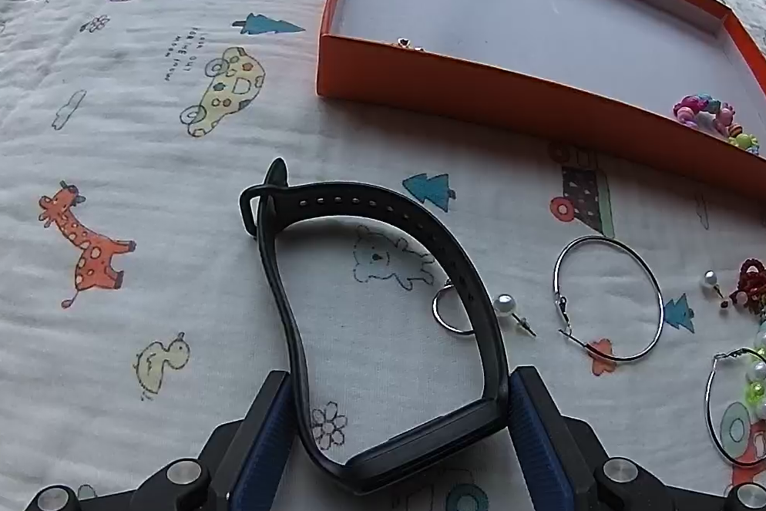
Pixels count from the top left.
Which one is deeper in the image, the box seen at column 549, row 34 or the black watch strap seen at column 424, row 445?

The box

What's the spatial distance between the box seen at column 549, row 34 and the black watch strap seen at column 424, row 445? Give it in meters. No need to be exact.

0.22 meters

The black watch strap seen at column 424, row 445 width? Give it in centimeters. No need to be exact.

6 centimeters

